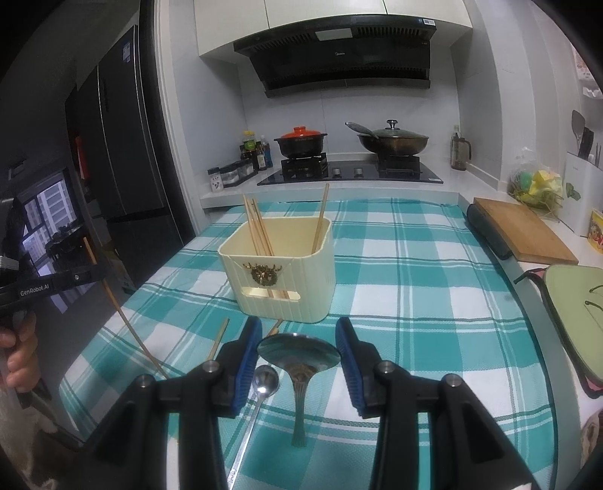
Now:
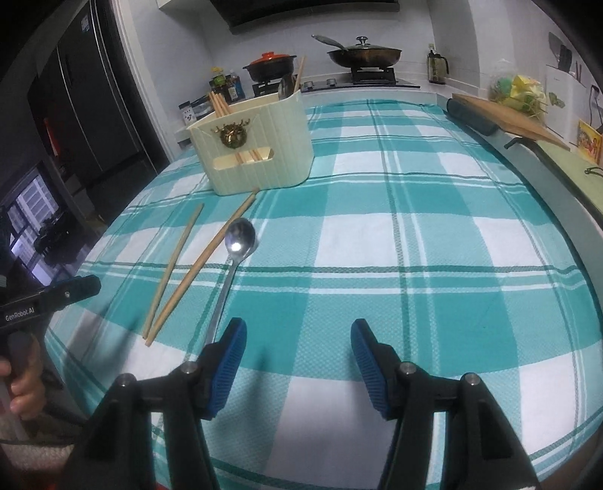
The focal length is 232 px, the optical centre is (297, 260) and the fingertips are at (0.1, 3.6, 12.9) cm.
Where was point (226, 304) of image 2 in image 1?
[252, 436]
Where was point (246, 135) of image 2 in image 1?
[276, 278]
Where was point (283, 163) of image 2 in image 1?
[307, 305]
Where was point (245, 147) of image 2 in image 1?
[274, 287]
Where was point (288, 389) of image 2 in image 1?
out of view
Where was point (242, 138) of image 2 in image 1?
[273, 280]
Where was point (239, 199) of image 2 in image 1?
[264, 326]
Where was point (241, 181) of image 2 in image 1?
[266, 309]
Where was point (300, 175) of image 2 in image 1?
[321, 313]
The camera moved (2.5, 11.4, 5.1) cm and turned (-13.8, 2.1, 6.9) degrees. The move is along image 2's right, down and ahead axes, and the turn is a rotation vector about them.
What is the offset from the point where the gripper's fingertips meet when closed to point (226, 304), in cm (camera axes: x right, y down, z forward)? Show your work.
In image 1: (252, 436)
Lens distortion: too large to triangulate
Depth ~ 20.3 cm
Right of the camera ~ -6.5 cm
Down from the camera ~ 4.1 cm
From the fingertips = (right, down, depth) - fingertips = (-6.5, 4.1, 20.3) - (0.1, 3.6, 12.9) = (-6.6, 0.5, 7.4) cm
If I closed now, would that point be between the fingertips? no
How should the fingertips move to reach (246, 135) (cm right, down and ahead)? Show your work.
In image 1: (276, 278)
Lens distortion: too large to triangulate
Depth ~ 26.4 cm
Right of the camera ~ -6.6 cm
Down from the camera ~ -16.3 cm
From the fingertips = (right, down, depth) - fingertips = (-6.6, -16.3, 26.4) - (0.1, 3.6, 12.9) = (-6.7, -19.9, 13.5) cm
If I closed now, would that point be between the fingertips? no
